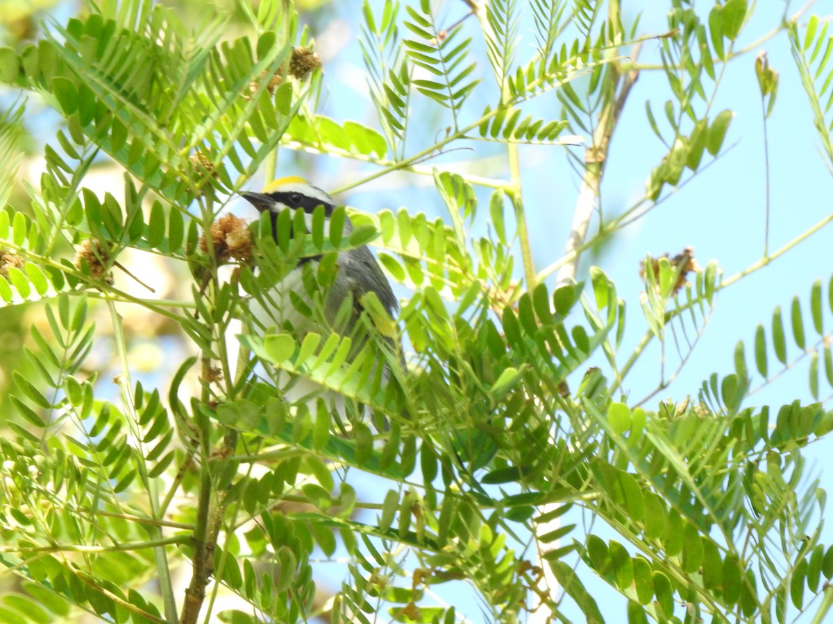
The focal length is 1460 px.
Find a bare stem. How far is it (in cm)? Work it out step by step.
Position in the image: (595, 167)
Opposite edges: (563, 282), (636, 45)
Size in pixels = sqrt((636 - 563)^2 + (282 - 45)^2) = 248 px
Real size ≈ 9.3 cm
Depth = focal length * real size / size in pixels = 1460 * 9.3 / 248 = 54.8 cm
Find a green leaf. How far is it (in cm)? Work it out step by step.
Position in the image: (779, 336)
Opposite edges: (775, 308), (781, 362)
Size in pixels = sqrt((781 - 775)^2 + (362 - 308)^2) = 54 px
Real size ≈ 1.5 cm
Depth = focal length * real size / size in pixels = 1460 * 1.5 / 54 = 40.6 cm
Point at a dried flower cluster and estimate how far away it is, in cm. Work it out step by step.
Position in the image: (295, 69)
Opposite edges: (250, 92), (317, 54)
Size in pixels = sqrt((317 - 250)^2 + (92 - 54)^2) = 77 px
Real size ≈ 2.3 cm
Depth = focal length * real size / size in pixels = 1460 * 2.3 / 77 = 43.6 cm
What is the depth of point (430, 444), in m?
0.361
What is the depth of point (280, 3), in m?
0.440
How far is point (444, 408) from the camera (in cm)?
35.5
